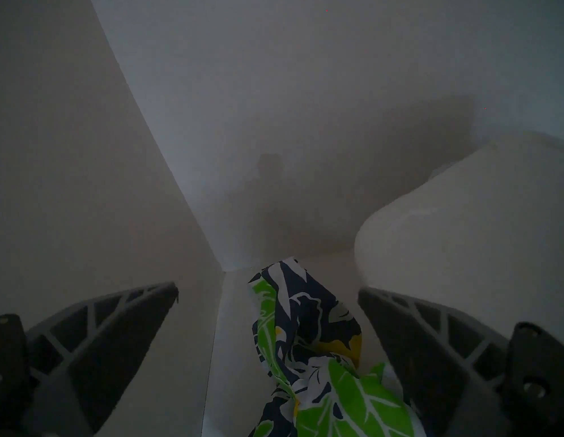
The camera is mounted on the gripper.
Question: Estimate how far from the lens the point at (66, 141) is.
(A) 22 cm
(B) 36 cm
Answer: A

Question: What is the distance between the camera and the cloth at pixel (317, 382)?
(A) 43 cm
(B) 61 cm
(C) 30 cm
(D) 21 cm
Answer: D

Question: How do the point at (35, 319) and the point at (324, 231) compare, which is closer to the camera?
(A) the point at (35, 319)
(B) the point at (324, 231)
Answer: A

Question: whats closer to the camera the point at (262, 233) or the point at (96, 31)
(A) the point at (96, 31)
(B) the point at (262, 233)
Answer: A

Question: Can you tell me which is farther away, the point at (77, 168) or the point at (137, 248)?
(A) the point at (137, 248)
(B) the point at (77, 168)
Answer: A

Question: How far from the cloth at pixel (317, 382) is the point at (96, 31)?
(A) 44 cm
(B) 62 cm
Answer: A

